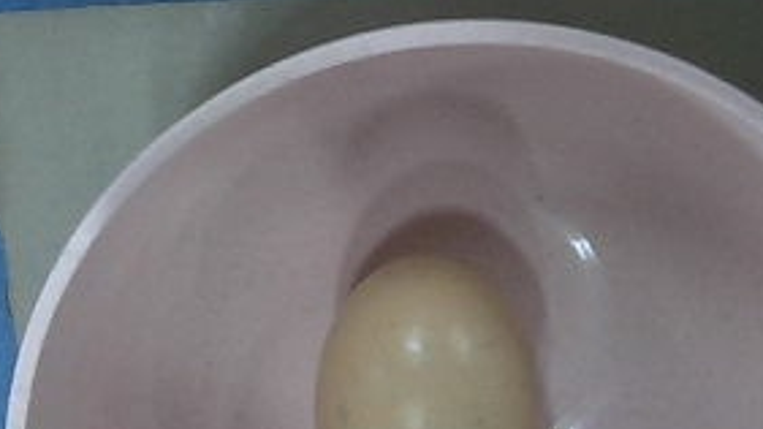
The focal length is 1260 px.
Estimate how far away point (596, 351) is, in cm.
25.6
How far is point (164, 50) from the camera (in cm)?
25.5
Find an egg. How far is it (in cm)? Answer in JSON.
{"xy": [424, 397], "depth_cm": 22.9}
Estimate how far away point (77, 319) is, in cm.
20.0
